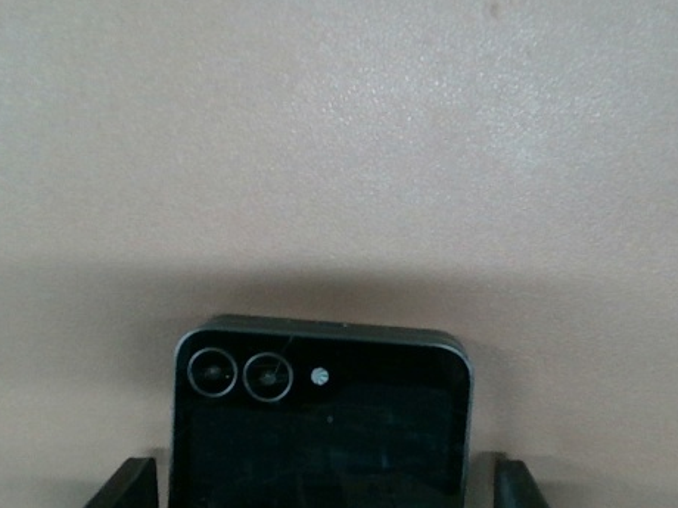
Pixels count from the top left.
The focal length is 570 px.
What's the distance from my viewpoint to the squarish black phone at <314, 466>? 0.136 m
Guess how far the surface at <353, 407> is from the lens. 0.134 m
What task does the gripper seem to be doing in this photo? It seems to be picking up or setting down a dark phone on a plain surface.
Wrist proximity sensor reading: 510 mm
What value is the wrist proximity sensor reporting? The wrist proximity sensor is reporting 510 mm.
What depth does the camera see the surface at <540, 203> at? 0.140 m
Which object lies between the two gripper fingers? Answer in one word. Phone
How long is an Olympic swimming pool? 50 metres
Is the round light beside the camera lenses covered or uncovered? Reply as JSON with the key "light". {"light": "uncovered"}
